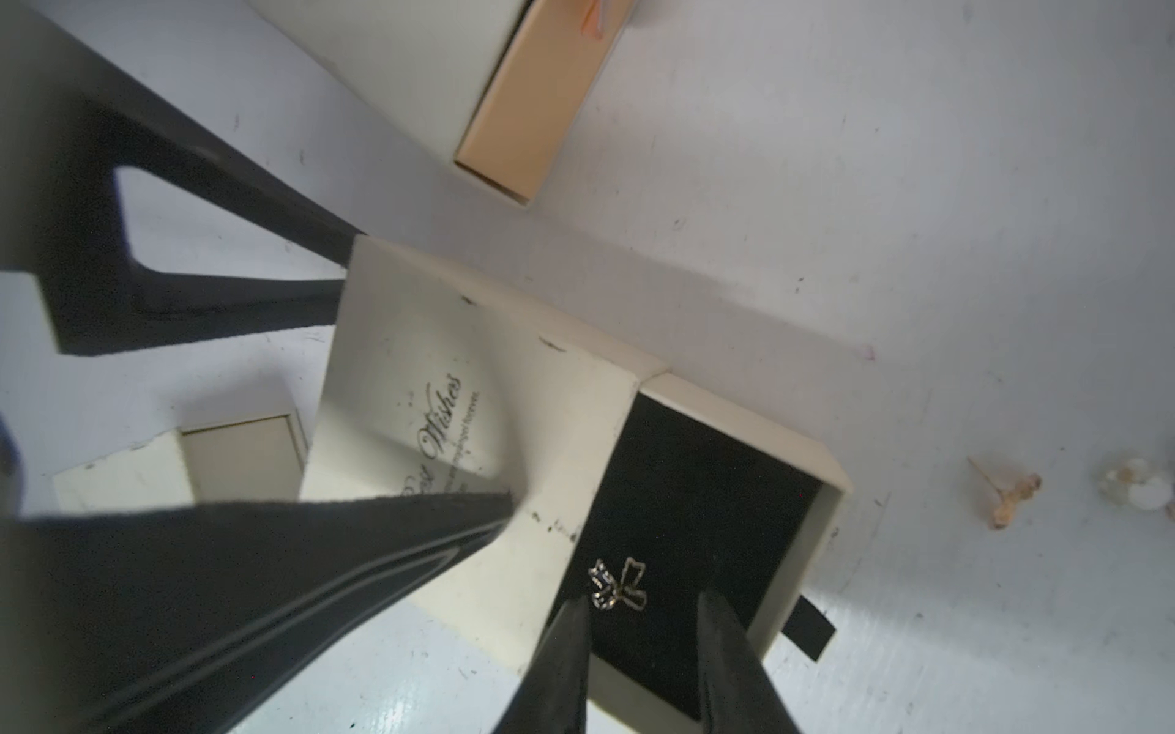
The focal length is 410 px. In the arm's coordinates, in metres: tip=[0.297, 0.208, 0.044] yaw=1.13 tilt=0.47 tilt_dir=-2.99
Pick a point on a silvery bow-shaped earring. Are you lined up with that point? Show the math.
Silvery bow-shaped earring: pixel (614, 590)
Where the gripper would land: (646, 551)
Offset right in the image ≈ -0.011 m
Offset up in the image ≈ -0.013 m
Image right, in the arm's axes = (cos(yaw), sin(yaw)) = (cos(1.13), sin(1.13)) = (0.427, 0.904)
Image up, in the arm's axes = (-sin(yaw), cos(yaw)) = (-0.904, 0.427)
Move = offset right × image right + offset up × image up = -0.011 × (0.427, 0.904) + (-0.013) × (-0.904, 0.427) = (0.007, -0.015) m
New position = tip + move = (0.297, 0.208) + (0.007, -0.015) = (0.304, 0.193) m
Length of the move = √(0.007² + (-0.015)²) = 0.017 m
Lined up (within 0.02 m)? 0.017 < 0.02, so yes
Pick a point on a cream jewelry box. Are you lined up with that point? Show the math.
Cream jewelry box: pixel (456, 381)
Where the gripper would land: (646, 551)
Offset right in the image ≈ -0.042 m
Offset up in the image ≈ 0.049 m
Image right, in the arm's axes = (cos(yaw), sin(yaw)) = (cos(1.13), sin(1.13)) = (0.427, 0.904)
Image up, in the arm's axes = (-sin(yaw), cos(yaw)) = (-0.904, 0.427)
Move = offset right × image right + offset up × image up = -0.042 × (0.427, 0.904) + 0.049 × (-0.904, 0.427) = (-0.062, -0.017) m
New position = tip + move = (0.297, 0.208) + (-0.062, -0.017) = (0.235, 0.191) m
Length of the move = √((-0.062)² + (-0.017)²) = 0.064 m
Lined up (within 0.02 m)? 0.064 ≥ 0.02, so no
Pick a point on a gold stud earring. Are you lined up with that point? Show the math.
Gold stud earring: pixel (1011, 494)
Where the gripper would land: (646, 551)
Offset right in the image ≈ 0.088 m
Offset up in the image ≈ 0.024 m
Image right, in the arm's axes = (cos(yaw), sin(yaw)) = (cos(1.13), sin(1.13)) = (0.427, 0.904)
Image up, in the arm's axes = (-sin(yaw), cos(yaw)) = (-0.904, 0.427)
Move = offset right × image right + offset up × image up = 0.088 × (0.427, 0.904) + 0.024 × (-0.904, 0.427) = (0.016, 0.090) m
New position = tip + move = (0.297, 0.208) + (0.016, 0.090) = (0.313, 0.298) m
Length of the move = √(0.016² + 0.090²) = 0.091 m
Lined up (within 0.02 m)? 0.091 ≥ 0.02, so no
